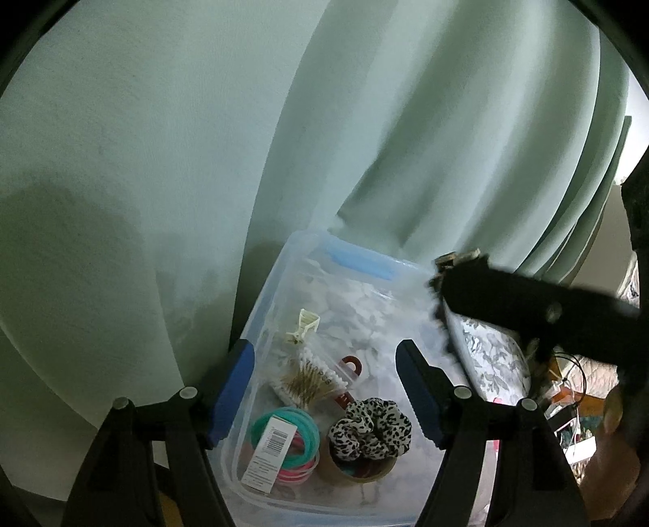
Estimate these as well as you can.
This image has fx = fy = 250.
Range to the point at (388,270)? -> Approx. 0.352 m
Which is the far one, the point at (405,201) or the point at (291,347)? -> The point at (405,201)
I want to know how far the point at (287,185) is from the point at (388,270). -> Approx. 0.207 m
